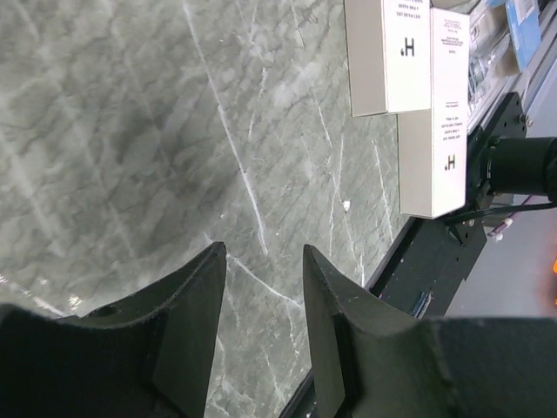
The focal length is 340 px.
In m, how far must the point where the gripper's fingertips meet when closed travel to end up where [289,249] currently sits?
0.095

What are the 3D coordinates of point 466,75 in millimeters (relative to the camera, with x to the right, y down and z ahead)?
(163, -117, 290)

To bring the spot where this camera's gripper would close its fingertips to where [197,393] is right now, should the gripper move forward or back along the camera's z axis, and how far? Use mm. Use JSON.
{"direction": "back", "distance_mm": 50}

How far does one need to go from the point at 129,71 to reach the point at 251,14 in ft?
0.276

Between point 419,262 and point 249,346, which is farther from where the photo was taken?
point 419,262

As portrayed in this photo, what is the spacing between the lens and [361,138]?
0.273m

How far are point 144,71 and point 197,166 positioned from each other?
5.6cm

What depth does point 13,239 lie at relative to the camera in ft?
0.490

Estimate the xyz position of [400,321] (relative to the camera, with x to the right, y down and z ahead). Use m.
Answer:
(0.025, 0.023, 0.070)

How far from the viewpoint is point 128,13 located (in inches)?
6.49

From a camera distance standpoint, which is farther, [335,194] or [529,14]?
[529,14]

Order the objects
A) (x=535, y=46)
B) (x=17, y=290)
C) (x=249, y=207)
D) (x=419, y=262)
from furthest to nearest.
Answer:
(x=535, y=46)
(x=419, y=262)
(x=249, y=207)
(x=17, y=290)

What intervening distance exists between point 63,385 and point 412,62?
0.272 meters

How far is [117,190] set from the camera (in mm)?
172

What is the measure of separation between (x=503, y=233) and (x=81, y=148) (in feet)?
1.669

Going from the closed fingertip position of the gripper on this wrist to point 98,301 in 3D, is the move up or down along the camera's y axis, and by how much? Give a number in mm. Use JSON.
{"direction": "down", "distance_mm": 29}

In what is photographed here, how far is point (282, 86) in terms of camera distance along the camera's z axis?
0.731ft

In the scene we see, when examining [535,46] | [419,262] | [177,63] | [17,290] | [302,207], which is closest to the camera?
[17,290]

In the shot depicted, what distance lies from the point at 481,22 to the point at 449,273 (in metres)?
0.270

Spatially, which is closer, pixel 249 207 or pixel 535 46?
pixel 249 207

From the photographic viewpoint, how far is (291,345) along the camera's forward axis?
0.255m

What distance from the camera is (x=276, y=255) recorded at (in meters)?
0.237

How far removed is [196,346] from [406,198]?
25.6cm

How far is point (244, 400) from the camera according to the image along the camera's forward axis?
9.29 inches

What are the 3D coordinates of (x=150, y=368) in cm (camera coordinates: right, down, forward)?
(-2.4, 3.0, 6.3)

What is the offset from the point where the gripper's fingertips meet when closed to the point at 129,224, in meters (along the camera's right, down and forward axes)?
(-0.071, -0.011, 0.028)

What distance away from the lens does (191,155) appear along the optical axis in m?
0.193
